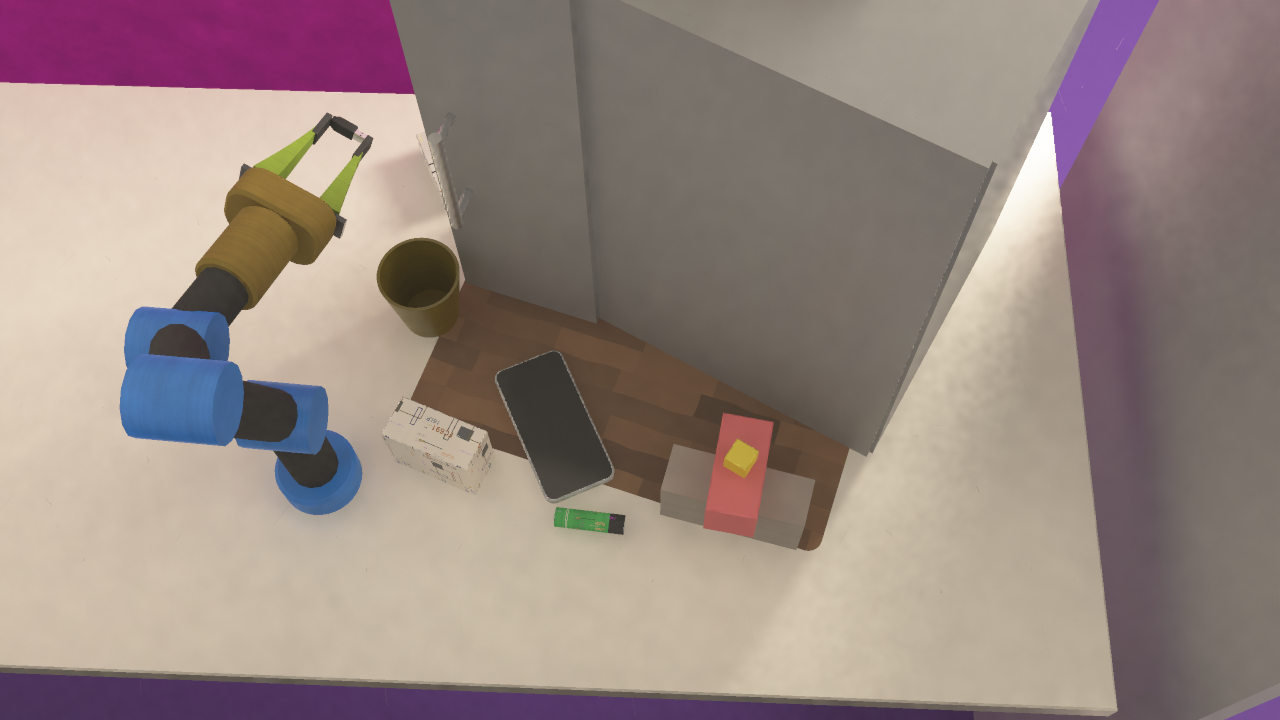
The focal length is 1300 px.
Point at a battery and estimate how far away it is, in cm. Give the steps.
Location: (589, 520)
Endpoints: (554, 516), (624, 524)
Span in pixels = sqrt((624 - 554)^2 + (524 - 516)^2) = 70 px
Actual span: about 6.5 cm
Depth = focal length * actual span / span in pixels = 1300 * 6.5 / 70 = 120.7 cm
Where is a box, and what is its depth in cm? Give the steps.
Location: (439, 445)
Endpoints: (387, 423), (489, 466)
Span in pixels = sqrt((489 - 387)^2 + (466 - 423)^2) = 111 px
Actual span: about 10.2 cm
Depth = focal length * actual span / span in pixels = 1300 * 10.2 / 111 = 119.5 cm
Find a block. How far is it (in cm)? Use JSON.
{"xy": [740, 458], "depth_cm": 108.9}
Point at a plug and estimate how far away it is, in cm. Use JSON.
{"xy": [347, 129], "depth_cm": 121.8}
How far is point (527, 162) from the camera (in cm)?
107.0
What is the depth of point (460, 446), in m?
1.176
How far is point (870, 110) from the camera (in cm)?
81.2
